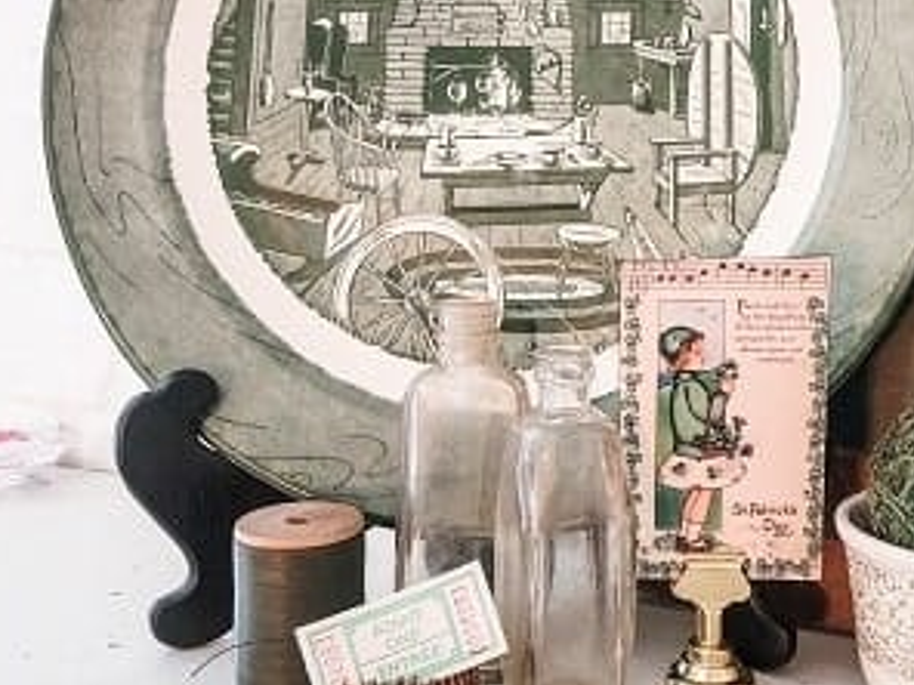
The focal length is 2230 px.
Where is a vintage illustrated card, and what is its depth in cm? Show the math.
Position in the image: (727, 408)
Edges: (721, 260), (754, 578)
Span in pixels = sqrt((754 - 721)^2 + (578 - 260)^2) = 320 px
True span ≈ 9.8 cm
Depth = focal length * true span / span in pixels = 2230 * 9.8 / 320 = 68.3 cm
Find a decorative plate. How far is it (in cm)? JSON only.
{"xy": [393, 20], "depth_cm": 77.5}
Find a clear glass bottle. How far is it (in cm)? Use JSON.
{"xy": [566, 550], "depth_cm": 66.4}
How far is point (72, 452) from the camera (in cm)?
91.4
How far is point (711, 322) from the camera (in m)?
0.69
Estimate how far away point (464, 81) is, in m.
0.77
